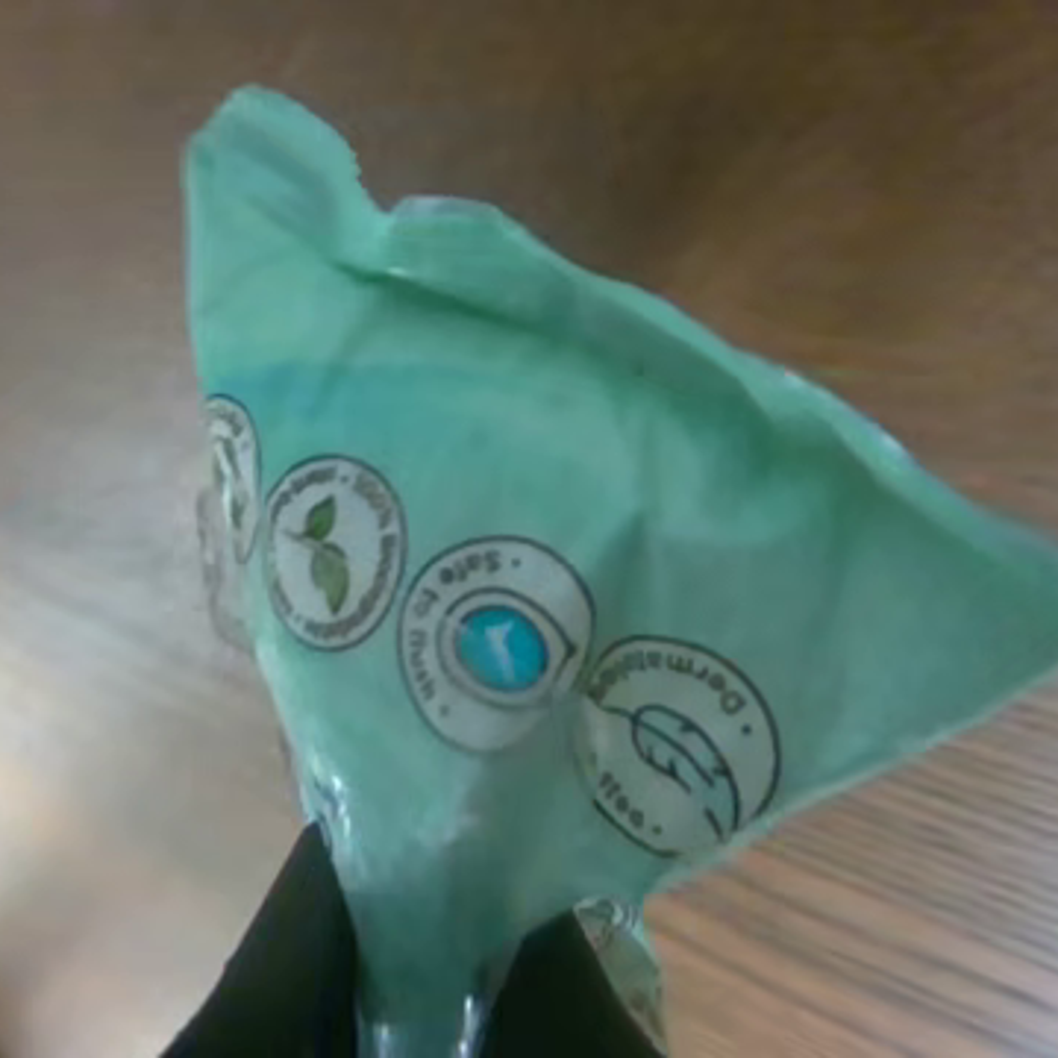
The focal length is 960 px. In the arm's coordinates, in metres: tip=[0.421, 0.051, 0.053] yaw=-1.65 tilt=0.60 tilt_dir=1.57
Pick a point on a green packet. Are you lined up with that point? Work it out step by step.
Green packet: at (621, 598)
Spot straight below the gripper: (634, 613)
Error right in the picture ≈ 0.020 m
Error up in the picture ≈ 0.041 m
Picture right, in the arm's axes = (cos(yaw), sin(yaw)) = (cos(-1.65), sin(-1.65)) = (-0.079, -0.997)
Picture up, in the arm's axes = (-sin(yaw), cos(yaw)) = (0.997, -0.079)
Move = error right * picture right + error up * picture up = 0.020 * (-0.079, -0.997) + 0.041 * (0.997, -0.079) = (0.039, -0.023) m
Target = tip + move = (0.421, 0.051) + (0.039, -0.023) = (0.460, 0.028) m
Distance to move = sqrt(0.039^2 + (-0.023)^2) = 0.045 m
Lined up (within 0.02 m)? 0.045 >= 0.02, so no
